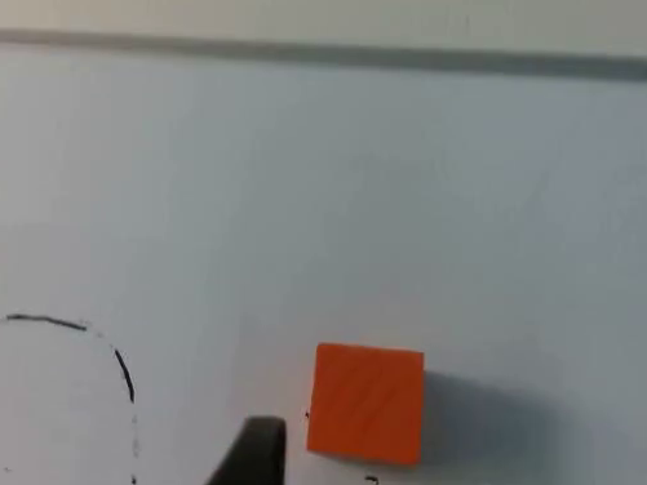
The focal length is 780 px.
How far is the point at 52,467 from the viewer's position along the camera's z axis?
1.293ft

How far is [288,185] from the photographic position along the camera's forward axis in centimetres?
43.0

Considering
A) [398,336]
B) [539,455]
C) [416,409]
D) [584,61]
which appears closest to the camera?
[416,409]

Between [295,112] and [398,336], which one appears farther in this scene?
[295,112]

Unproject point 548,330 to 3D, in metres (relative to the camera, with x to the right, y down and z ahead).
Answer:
(0.111, 0.044, 0.389)

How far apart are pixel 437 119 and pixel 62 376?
24.1 centimetres

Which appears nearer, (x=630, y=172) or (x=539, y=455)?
(x=539, y=455)

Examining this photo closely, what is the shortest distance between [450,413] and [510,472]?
0.126 ft

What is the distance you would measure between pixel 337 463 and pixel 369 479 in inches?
0.67

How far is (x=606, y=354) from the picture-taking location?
0.383 m

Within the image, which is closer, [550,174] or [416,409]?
[416,409]

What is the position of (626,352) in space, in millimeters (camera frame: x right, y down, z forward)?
(146, 53, 382)

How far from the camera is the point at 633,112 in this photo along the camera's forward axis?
0.421 metres

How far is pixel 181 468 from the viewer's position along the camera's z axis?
38.6cm

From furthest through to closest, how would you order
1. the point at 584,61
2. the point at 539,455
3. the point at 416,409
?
the point at 584,61 > the point at 539,455 > the point at 416,409

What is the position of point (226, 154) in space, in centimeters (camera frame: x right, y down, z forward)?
(-5.4, -4.9, 44.1)

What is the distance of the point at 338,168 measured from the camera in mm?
430

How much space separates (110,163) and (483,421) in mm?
247

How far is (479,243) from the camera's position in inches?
16.03

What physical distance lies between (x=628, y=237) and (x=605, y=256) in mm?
15

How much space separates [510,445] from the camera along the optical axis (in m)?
0.374

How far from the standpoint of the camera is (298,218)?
423 mm

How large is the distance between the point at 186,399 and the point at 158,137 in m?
0.151
